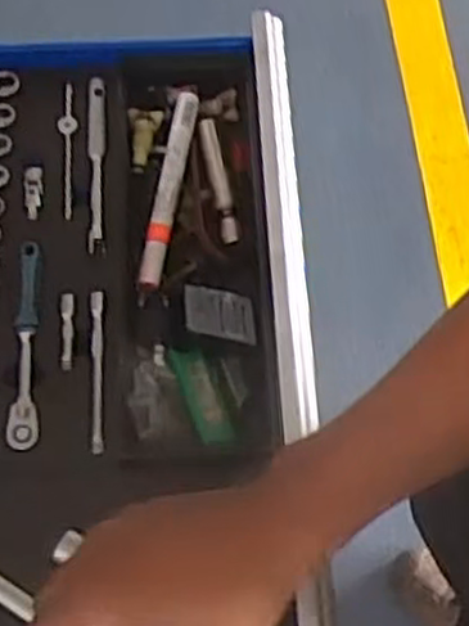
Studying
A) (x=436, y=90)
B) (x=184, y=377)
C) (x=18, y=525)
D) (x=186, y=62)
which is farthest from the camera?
(x=436, y=90)

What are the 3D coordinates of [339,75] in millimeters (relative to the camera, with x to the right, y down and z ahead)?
(241, -544, 2164)

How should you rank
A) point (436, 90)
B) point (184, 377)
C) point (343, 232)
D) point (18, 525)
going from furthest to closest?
point (343, 232) → point (436, 90) → point (184, 377) → point (18, 525)

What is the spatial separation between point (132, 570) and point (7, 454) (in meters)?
0.153

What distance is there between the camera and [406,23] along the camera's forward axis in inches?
72.07

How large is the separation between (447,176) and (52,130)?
45.89 inches

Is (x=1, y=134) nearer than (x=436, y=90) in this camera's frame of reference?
Yes

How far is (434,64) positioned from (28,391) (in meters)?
1.468

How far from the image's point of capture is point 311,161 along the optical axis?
2.206m

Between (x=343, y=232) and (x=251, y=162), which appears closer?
(x=251, y=162)

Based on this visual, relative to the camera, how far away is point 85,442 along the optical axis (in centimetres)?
55.7

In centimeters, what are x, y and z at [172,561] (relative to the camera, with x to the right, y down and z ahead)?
(-2.7, 10.9, 42.7)

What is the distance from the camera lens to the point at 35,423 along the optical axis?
561mm

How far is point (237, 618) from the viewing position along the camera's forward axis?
1.411 feet

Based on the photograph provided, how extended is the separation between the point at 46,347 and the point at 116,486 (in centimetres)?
9.6

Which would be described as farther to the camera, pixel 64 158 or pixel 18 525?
pixel 64 158

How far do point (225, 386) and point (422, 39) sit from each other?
1424 mm

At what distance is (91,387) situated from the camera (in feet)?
1.881

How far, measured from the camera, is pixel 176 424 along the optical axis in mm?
574

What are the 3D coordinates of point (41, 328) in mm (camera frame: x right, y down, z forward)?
(-118, 9, 584)

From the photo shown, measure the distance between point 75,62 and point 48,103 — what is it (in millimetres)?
34

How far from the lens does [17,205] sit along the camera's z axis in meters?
0.615

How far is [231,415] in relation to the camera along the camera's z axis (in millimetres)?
587
